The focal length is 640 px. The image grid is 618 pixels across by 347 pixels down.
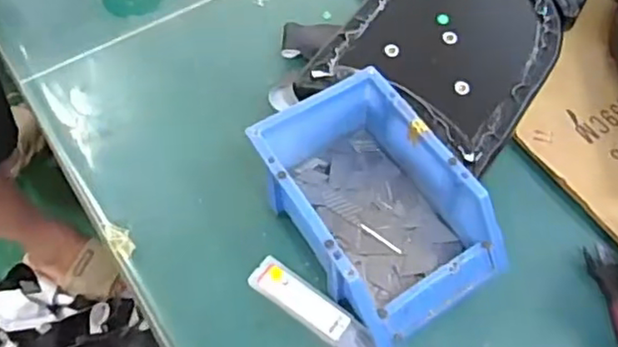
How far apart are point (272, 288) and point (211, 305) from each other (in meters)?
0.049

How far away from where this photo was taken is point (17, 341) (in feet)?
3.486

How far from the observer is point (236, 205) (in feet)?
1.721

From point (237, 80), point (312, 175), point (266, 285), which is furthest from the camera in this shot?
point (237, 80)

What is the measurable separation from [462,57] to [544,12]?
8.7 cm

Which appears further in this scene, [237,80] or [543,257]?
[237,80]

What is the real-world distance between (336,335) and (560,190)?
8.69 inches

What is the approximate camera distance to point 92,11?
642mm

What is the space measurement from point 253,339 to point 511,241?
0.689 feet

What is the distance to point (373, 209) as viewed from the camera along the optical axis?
20.27 inches

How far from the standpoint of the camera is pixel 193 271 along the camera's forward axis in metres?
0.498

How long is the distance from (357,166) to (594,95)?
23.0cm

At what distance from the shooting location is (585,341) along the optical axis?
18.26 inches

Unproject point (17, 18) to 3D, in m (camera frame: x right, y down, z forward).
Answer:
(-0.283, -0.152, 0.632)

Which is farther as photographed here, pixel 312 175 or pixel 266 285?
pixel 312 175

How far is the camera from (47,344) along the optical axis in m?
1.048

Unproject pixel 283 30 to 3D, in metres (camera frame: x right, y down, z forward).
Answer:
(-0.024, -0.140, 0.616)

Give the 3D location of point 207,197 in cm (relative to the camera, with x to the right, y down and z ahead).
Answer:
(-8.1, 1.9, 52.9)

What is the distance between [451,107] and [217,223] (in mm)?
209

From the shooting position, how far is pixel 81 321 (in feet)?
3.532

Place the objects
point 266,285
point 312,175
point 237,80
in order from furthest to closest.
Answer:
1. point 237,80
2. point 312,175
3. point 266,285

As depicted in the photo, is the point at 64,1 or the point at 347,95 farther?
the point at 64,1

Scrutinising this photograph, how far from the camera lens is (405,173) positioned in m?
0.529
